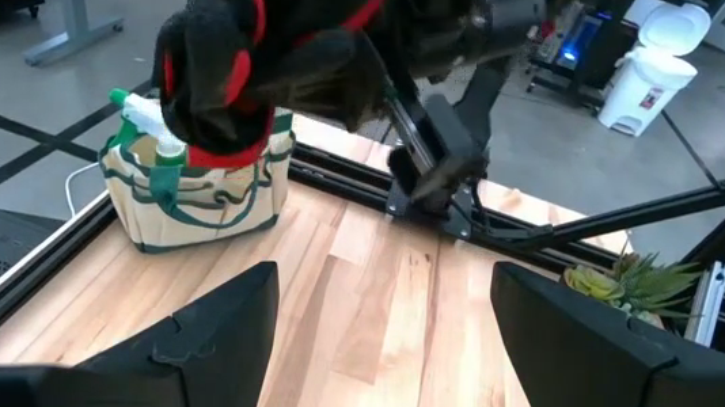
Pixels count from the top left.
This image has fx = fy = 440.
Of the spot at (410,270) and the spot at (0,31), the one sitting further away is the spot at (0,31).
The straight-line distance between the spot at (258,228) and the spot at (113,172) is 7.4 inches.
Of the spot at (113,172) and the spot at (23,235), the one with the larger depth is the spot at (23,235).
